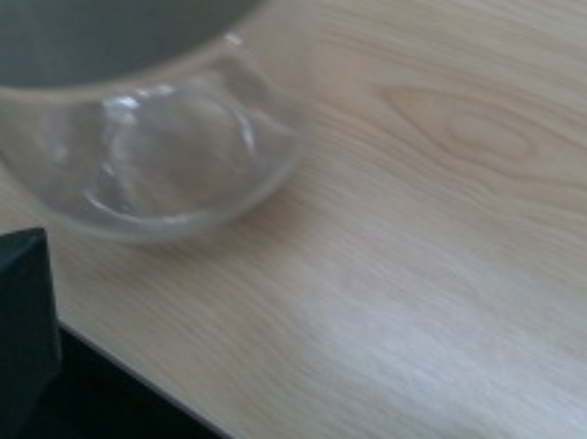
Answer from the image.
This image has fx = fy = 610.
What is the distance between the camera and point (485,323)? I need it in inches. Roughly is fine. Answer: 6
How much distance separates the camera from the jar near (98,51)? I need it in inches. Roughly is fine. Answer: 3
Where along the depth axis is point (232,368), counting from the camera? I need it in inches. Roughly is fine. Answer: 6
In three-dimensional space, how far apart are point (496,129) and the jar near (98,51)? I need it in inches. Roughly is fine. Answer: 5
Give me the depth of point (552,4). I need it in inches. Roughly is fine. Answer: 8
What's the range from the camera to point (496,129)? I need it in inches. Roughly is fine. Answer: 7
Need depth of point (235,112) from the camera. I need it in inches. Roughly is fine. Answer: 7
